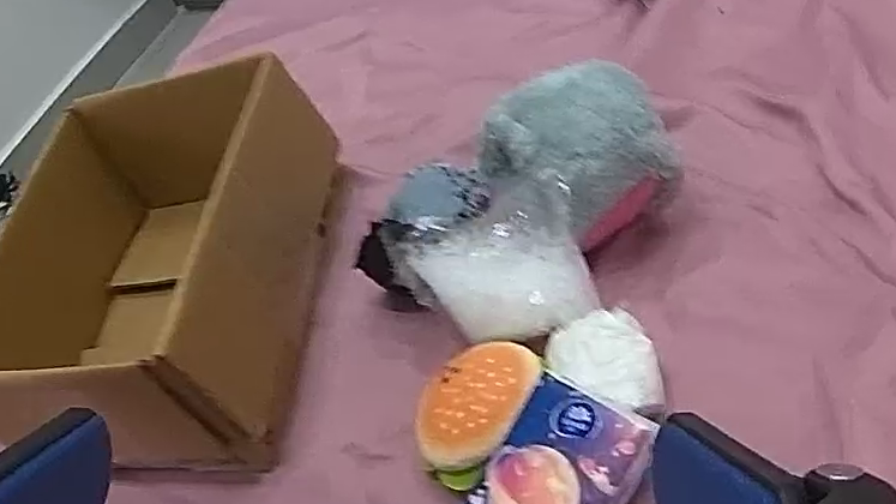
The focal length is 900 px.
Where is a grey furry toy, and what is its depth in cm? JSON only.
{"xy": [587, 130], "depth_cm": 36.1}
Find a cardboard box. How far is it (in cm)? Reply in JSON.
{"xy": [148, 281], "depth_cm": 51.6}
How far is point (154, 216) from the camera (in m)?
0.563
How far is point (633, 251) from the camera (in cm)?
39.5
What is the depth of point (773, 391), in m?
0.314
